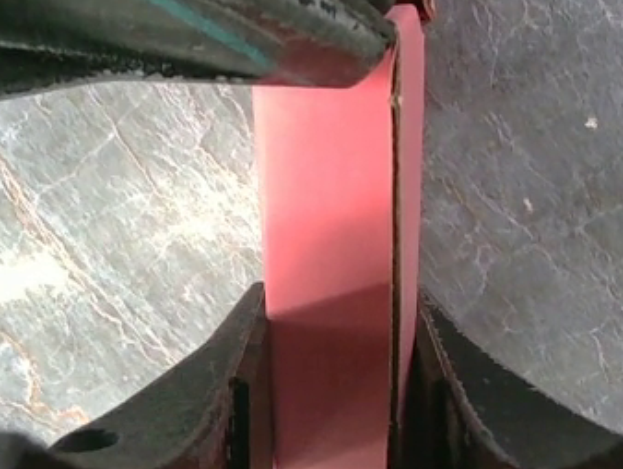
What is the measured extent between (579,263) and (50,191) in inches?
5.90

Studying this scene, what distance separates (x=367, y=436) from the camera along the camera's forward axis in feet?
0.397

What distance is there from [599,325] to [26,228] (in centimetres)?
16.8

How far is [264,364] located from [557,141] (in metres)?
0.105

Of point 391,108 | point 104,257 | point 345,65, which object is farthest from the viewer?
point 104,257

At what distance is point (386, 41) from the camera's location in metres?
0.076

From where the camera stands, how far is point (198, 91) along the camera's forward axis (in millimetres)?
191

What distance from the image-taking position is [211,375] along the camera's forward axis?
0.098 meters

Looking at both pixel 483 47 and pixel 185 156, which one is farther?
pixel 185 156

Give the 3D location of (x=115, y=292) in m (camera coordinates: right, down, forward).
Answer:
(-0.059, 0.017, 0.221)

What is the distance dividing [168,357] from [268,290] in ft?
0.391

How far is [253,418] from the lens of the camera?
9.1 centimetres

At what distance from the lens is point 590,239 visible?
0.610 feet

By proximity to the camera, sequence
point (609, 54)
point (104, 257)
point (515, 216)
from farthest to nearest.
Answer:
point (104, 257) → point (515, 216) → point (609, 54)

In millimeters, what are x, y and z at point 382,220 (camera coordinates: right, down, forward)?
(11, -2, 108)

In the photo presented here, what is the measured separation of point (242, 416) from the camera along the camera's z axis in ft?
0.278

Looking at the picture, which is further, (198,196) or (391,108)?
(198,196)

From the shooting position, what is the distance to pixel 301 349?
0.119 m

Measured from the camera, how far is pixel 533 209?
18.6 centimetres

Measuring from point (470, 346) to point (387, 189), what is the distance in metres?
0.027

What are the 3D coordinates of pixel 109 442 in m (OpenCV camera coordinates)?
(-0.021, 0.021, 0.075)

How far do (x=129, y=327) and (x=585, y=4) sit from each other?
0.517 ft

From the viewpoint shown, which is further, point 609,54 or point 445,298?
point 445,298
